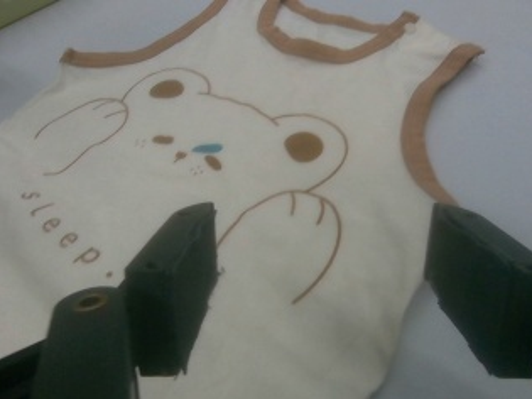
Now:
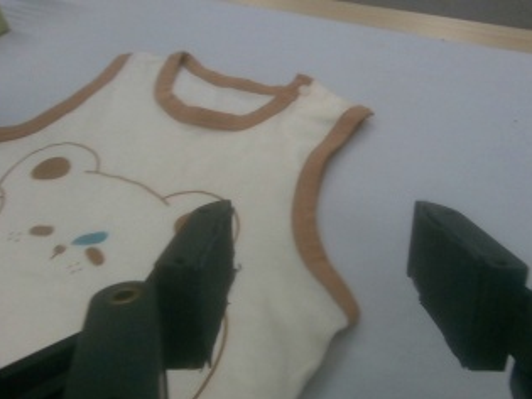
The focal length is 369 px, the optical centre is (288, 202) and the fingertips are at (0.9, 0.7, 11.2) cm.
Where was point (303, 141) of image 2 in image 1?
[409, 75]
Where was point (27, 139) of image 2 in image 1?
[144, 63]
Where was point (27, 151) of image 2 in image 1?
[145, 73]
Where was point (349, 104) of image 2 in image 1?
[458, 42]
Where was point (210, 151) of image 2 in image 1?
[315, 80]
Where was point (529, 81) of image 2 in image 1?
out of view
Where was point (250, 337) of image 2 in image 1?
[363, 240]
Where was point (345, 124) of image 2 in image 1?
[454, 61]
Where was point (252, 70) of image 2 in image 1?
[355, 8]
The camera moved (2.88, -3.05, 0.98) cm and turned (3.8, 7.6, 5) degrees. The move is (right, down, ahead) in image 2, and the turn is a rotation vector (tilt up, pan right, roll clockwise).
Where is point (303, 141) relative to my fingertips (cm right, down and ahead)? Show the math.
Match in image 1: (409, 75)
Lens distortion: small
Corrected for the turn = (409, 75) rotated by (-3.8, -7.6, -5) degrees = (345, 98)
Disparity in y = 98 − 141 = -43 px
Pixels from centre = 98 − 202 = -104 px
Depth = (focal length × move down − pixels from centre × move ahead) / disparity = (369 × (-3.05) − (-104) × 0.98) / (-43) = (-1125.45 − (-101.92)) / (-43) = -1023.53 / (-43) = 23.8 cm
Right of the camera = (x − centre x) × depth / focal length = (303 − 288) × 23.8 / 369 = 1.0 cm
Down from the camera = (y − centre y) × depth / focal length = (141 − 202) × 23.8 / 369 = -3.9 cm
Offset = (right, down, depth) − fingertips = (1.0, -3.9, 23.8) − (0.9, 0.7, 11.2) = (0.1, -4.6, 12.6) cm
Between the fingers? no
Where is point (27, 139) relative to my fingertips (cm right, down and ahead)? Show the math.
Match in image 1: (144, 63)
Lens distortion: small
Corrected for the turn = (144, 63) rotated by (-3.8, -7.6, -5) degrees = (77, 98)
Disparity in x = 77 − 27 = 50 px
Pixels from centre = 77 − 288 = -211 px
Depth = (focal length × move right − pixels from centre × move ahead) / disparity = (369 × 2.88 − (-211) × 0.98) / 50 = (1062.72 − (-206.78)) / 50 = 1269.5 / 50 = 25.4 cm
Right of the camera ≈ -18.2 cm
Down from the camera ≈ -4.4 cm
Offset = (right, down, depth) − fingertips = (-18.2, -4.4, 25.4) − (0.9, 0.7, 11.2) = (-19.1, -5.1, 14.2) cm
Between the fingers? no
